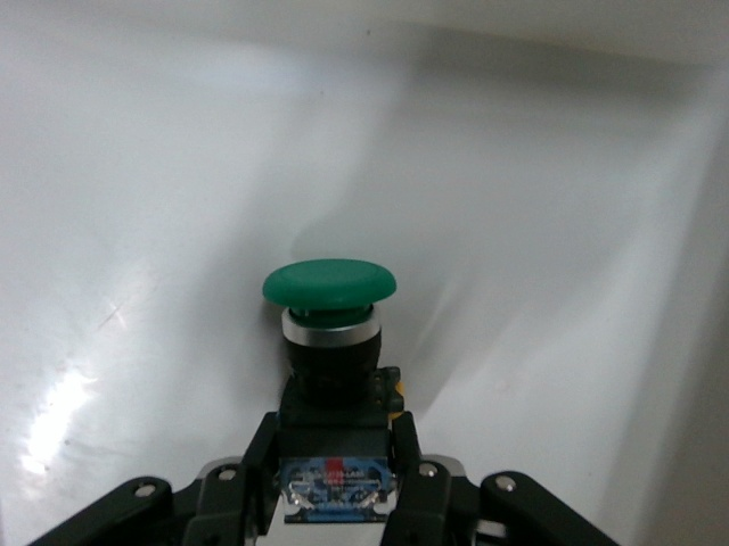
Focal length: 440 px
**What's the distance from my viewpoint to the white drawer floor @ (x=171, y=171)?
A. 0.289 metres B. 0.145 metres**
B

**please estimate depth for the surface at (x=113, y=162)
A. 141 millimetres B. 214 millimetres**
A

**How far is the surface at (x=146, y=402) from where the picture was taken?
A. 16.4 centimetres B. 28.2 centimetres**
A

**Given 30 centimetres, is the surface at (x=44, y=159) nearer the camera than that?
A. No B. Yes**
B

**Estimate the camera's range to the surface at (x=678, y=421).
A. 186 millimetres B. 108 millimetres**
A

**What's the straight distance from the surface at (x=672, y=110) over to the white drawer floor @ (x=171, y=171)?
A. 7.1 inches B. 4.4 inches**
A

